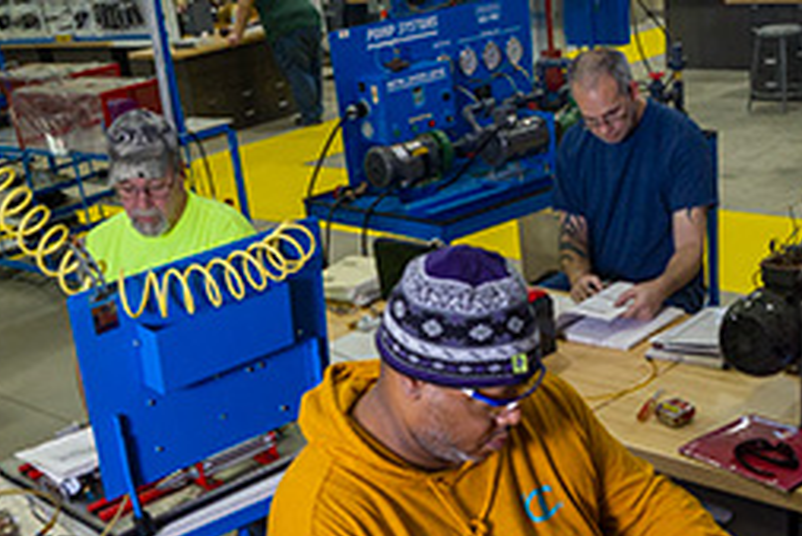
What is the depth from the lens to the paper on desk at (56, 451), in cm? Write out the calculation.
Edges: (15, 459), (93, 430)
Real size parallel to the image plane ≈ 19.0 cm
Apparent size = √((93 − 15)² + (459 − 430)²) = 83 px
Focal length ≈ 1180 px
Distance from the camera = focal length × real size ÷ apparent size = 1180 × 19.0 ÷ 83 = 270.1 cm
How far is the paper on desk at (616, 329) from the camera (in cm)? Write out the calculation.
Edges: (562, 330), (685, 315)
Real size parallel to the image plane ≈ 34.7 cm
Apparent size = √((685 − 562)² + (330 − 315)²) = 124 px
Distance from the camera = focal length × real size ÷ apparent size = 1180 × 34.7 ÷ 124 = 330.2 cm
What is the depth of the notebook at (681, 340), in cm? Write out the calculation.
Edges: (646, 351), (721, 351)
Real size parallel to the image plane ≈ 19.6 cm
Apparent size = 721 − 646 = 75 px
Distance from the camera = focal length × real size ÷ apparent size = 1180 × 19.6 ÷ 75 = 308.4 cm
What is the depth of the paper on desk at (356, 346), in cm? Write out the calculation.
Edges: (329, 347), (375, 344)
Real size parallel to the image plane ≈ 13.3 cm
Apparent size = √((375 − 329)² + (347 − 344)²) = 46 px
Distance from the camera = focal length × real size ÷ apparent size = 1180 × 13.3 ÷ 46 = 341.2 cm
